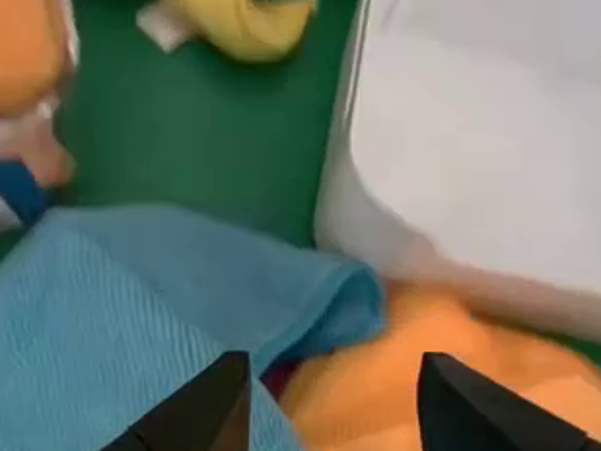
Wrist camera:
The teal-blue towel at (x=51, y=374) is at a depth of 159 mm.
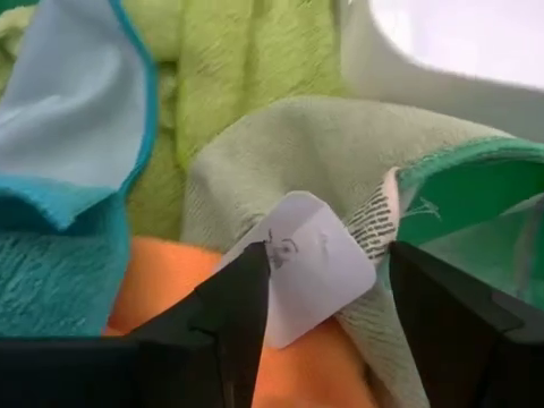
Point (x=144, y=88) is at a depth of 171 mm.
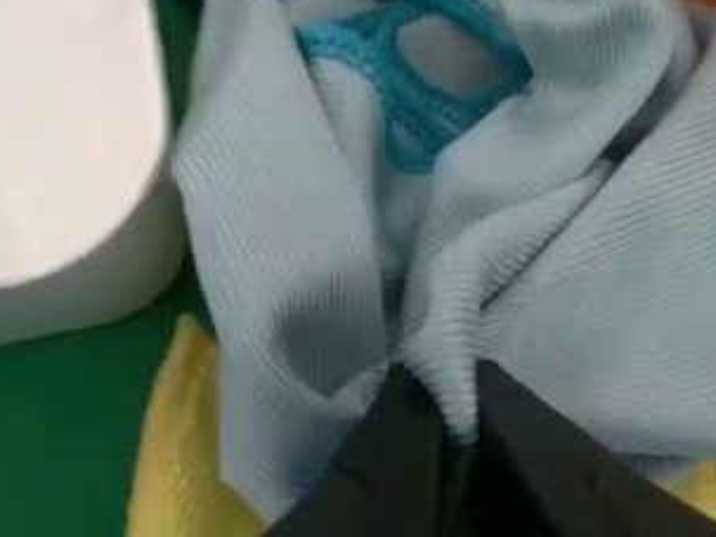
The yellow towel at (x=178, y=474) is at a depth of 134 mm.
